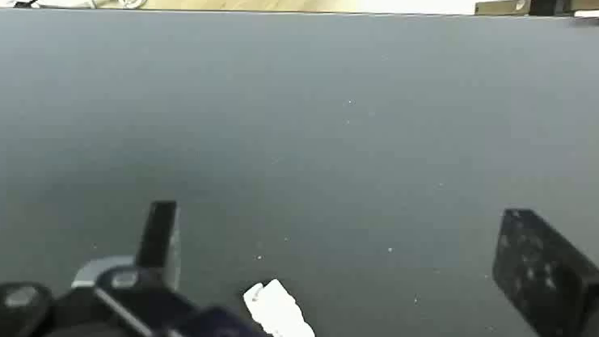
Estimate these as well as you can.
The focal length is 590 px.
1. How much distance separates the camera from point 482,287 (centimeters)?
59.2 cm
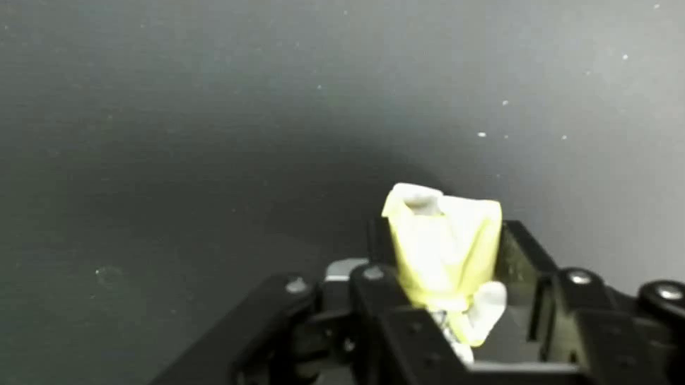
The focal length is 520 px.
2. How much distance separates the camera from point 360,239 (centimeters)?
19.0 cm
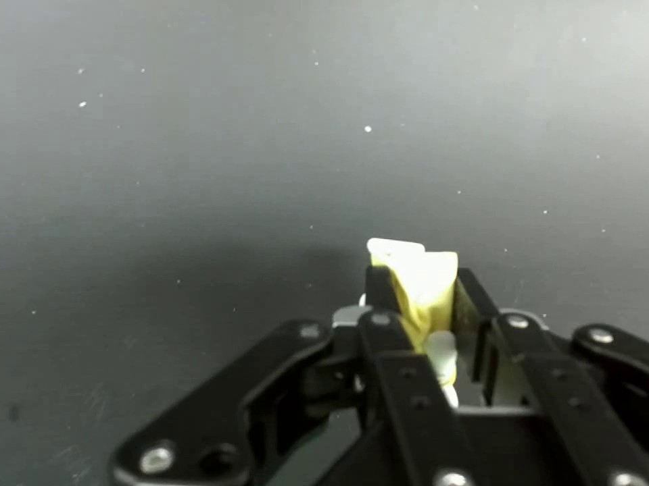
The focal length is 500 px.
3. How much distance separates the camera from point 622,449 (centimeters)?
7.5 cm
